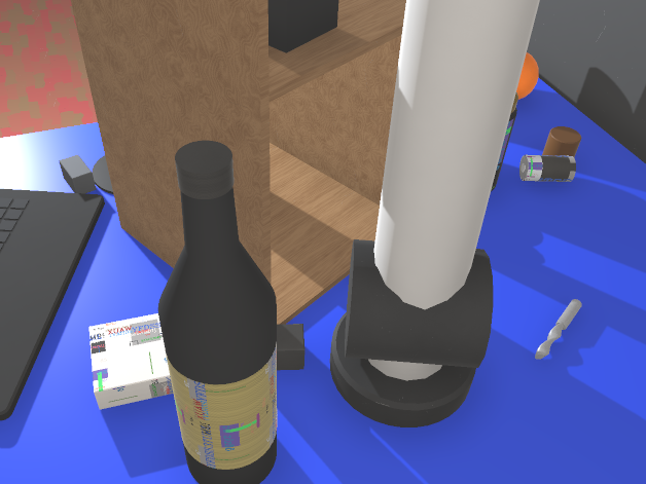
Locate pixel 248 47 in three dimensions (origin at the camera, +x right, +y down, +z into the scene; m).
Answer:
(-0.050, -0.130, 0.441)

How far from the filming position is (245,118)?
1.583 feet

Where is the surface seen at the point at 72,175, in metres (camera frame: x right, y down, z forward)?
(-0.296, -0.079, 0.772)

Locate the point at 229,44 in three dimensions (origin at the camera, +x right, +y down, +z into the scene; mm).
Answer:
(-64, -135, 453)

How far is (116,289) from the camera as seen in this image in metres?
0.678

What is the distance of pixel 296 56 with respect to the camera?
504mm

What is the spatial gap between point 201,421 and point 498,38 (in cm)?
31.3

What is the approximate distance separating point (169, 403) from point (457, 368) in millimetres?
258

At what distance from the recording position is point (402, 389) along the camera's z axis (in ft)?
1.839

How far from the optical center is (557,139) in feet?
2.812

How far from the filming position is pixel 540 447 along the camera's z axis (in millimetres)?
565

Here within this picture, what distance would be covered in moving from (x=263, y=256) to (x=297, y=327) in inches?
3.47

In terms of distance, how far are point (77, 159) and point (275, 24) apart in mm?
402

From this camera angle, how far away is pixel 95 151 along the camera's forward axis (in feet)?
2.806

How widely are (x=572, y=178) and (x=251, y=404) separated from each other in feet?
1.861

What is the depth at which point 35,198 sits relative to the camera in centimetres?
76.1

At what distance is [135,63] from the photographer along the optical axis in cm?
55.0
